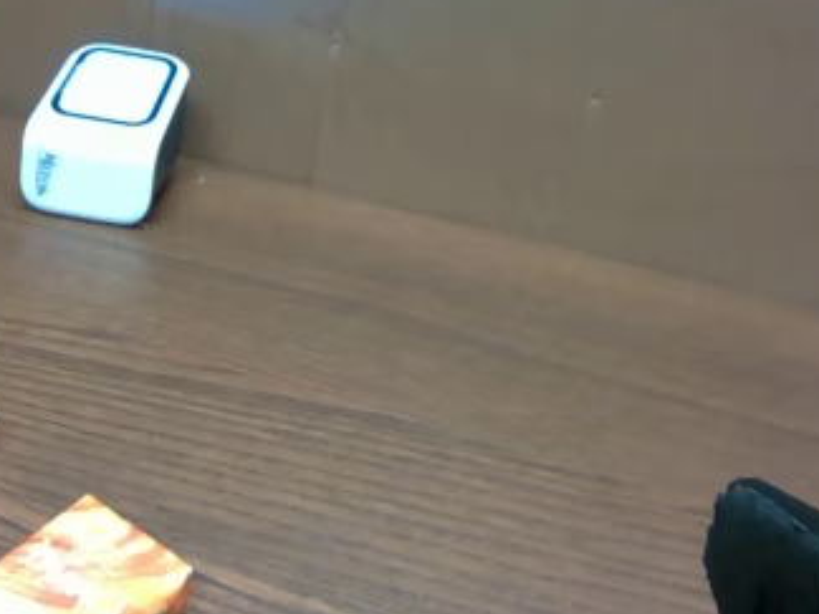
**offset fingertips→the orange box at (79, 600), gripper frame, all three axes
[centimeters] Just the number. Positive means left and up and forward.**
(8, -15, 11)

